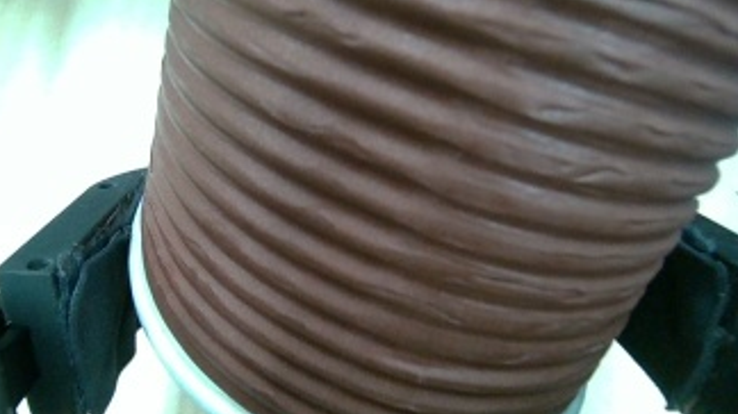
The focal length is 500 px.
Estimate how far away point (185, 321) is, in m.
0.06
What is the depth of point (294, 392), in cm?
5.7
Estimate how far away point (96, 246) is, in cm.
7.4
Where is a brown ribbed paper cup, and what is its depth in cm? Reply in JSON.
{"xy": [445, 178], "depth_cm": 4.7}
